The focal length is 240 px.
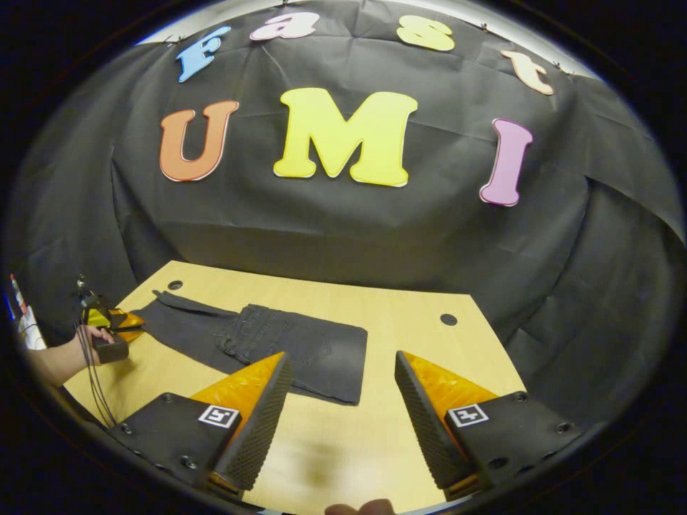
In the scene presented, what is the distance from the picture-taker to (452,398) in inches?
3.14

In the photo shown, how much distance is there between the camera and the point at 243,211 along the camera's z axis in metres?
0.62

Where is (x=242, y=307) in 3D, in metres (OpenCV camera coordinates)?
(-0.280, 0.157, 0.574)

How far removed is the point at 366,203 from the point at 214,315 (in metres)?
0.53

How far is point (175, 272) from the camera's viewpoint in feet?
2.20

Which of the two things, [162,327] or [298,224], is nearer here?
[162,327]

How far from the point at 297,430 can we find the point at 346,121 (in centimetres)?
78.3

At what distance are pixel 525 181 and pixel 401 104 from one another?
0.45 meters

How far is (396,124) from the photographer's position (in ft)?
1.63

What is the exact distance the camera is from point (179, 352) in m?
0.38

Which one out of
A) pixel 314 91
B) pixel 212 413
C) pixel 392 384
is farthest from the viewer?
pixel 314 91

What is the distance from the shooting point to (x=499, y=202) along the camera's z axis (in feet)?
1.81

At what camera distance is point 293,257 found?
0.69 m

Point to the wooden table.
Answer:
(341, 443)

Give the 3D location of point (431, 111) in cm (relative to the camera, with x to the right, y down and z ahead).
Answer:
(24.0, -45.5, 46.9)

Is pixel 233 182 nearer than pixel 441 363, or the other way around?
pixel 441 363

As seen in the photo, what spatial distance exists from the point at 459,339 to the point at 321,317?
388 millimetres

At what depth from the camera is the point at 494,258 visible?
25.21 inches
